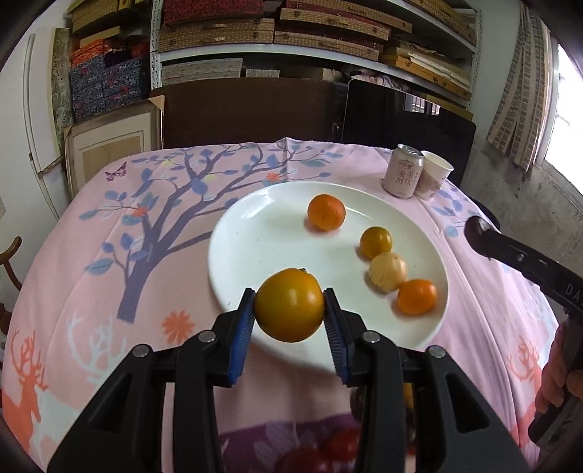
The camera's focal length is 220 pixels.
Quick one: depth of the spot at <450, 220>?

~33.7 centimeters.

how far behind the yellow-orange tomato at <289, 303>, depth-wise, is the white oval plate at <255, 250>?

~14.2 centimeters.

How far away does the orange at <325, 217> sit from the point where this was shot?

~25.5 centimeters.

